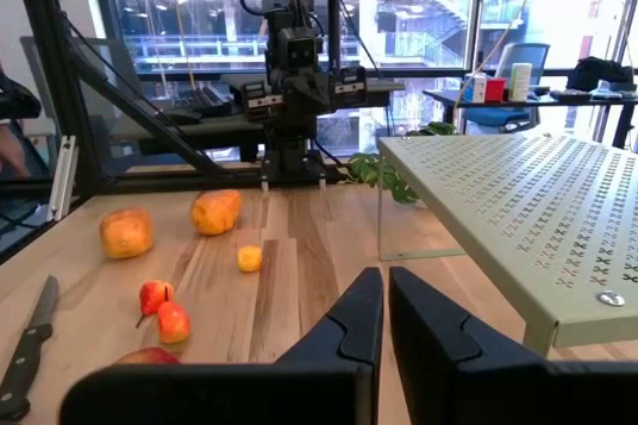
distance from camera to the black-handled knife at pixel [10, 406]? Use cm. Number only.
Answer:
26.9
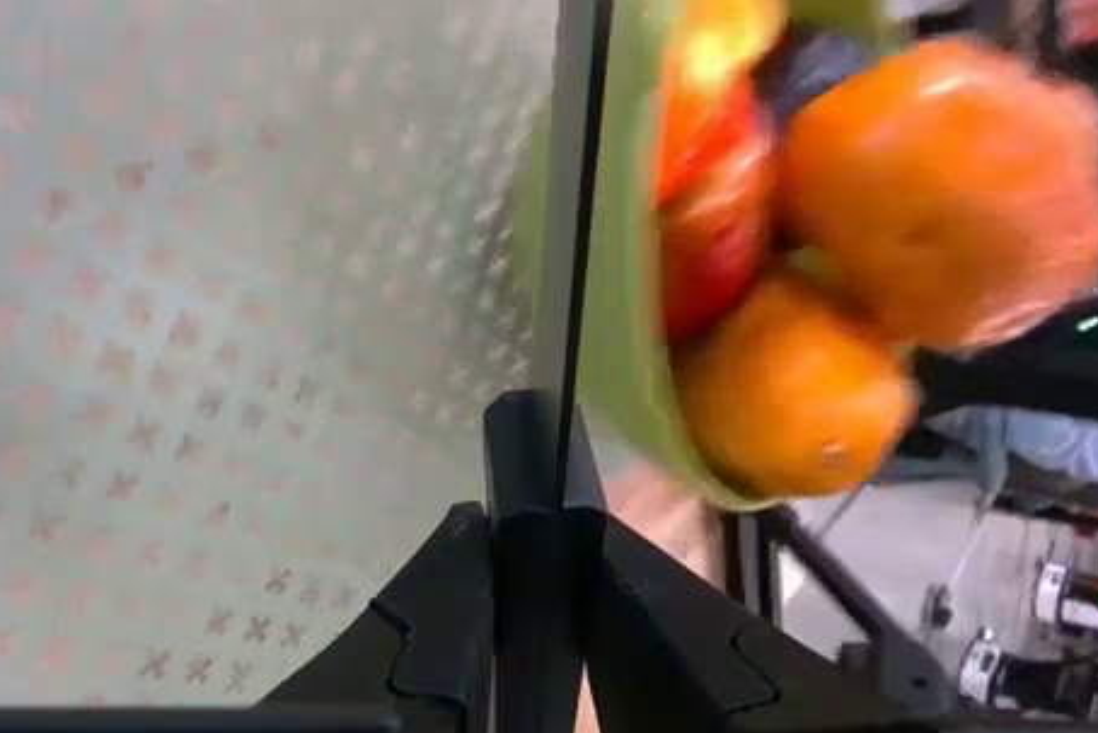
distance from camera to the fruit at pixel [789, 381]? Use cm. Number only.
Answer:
17.7
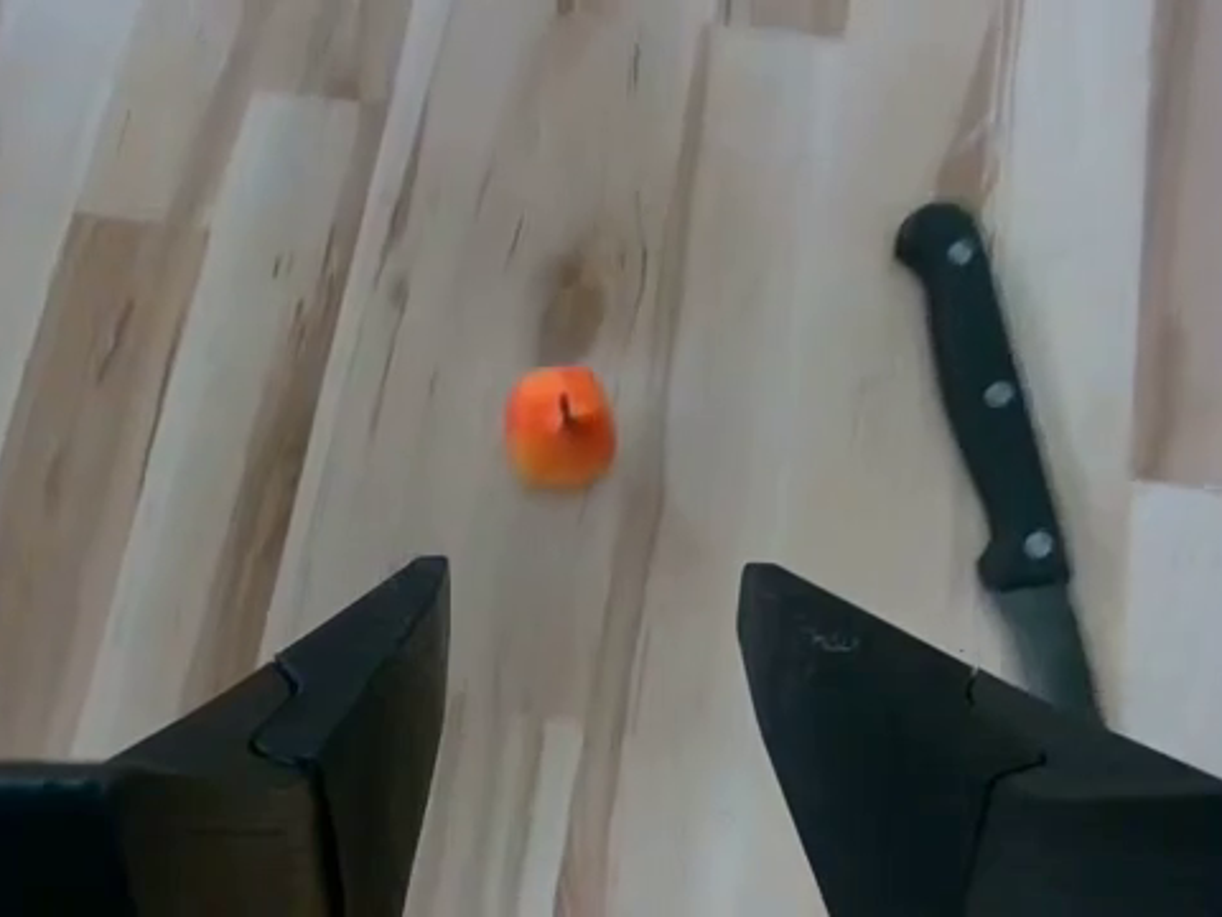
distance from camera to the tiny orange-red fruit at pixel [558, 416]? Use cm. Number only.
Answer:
20.1
